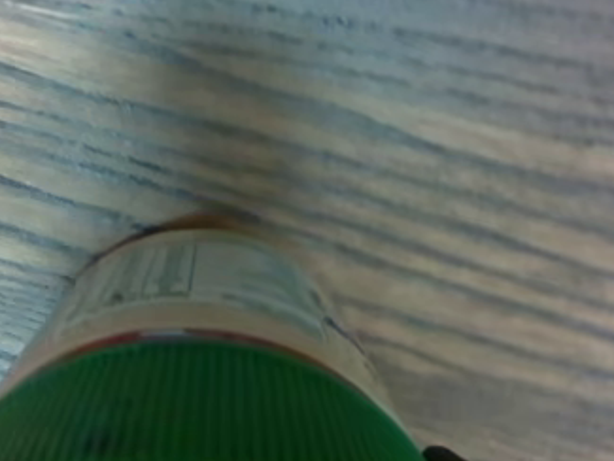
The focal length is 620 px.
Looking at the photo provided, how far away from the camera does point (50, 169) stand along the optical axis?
12.0 centimetres

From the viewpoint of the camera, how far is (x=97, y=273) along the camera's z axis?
4.35 inches

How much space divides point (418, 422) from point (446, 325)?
0.024m

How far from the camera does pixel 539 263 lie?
139mm

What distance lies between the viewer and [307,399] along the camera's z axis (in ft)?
0.227

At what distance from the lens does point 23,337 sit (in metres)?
0.127

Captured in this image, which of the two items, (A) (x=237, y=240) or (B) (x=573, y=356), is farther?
(B) (x=573, y=356)

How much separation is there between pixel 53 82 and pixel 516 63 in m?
0.091

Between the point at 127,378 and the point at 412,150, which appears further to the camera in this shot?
the point at 412,150

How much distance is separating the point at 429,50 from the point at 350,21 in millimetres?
16

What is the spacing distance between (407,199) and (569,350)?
0.165ft

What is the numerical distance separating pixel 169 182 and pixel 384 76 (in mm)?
48

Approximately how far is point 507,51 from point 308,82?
38 millimetres

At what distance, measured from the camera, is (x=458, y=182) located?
13.3 centimetres

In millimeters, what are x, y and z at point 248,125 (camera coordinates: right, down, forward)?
(-12, -21, 124)

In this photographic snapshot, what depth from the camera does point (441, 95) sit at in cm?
12.9

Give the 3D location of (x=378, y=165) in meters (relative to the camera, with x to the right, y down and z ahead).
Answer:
(0.014, -0.013, 0.130)

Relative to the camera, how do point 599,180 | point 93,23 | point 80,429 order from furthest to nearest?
point 599,180, point 93,23, point 80,429

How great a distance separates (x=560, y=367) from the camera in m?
0.145

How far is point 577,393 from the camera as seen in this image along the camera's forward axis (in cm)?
14.8

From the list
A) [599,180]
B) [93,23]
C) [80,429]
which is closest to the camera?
[80,429]

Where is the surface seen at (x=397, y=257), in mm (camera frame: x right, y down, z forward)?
(18, 6, 135)
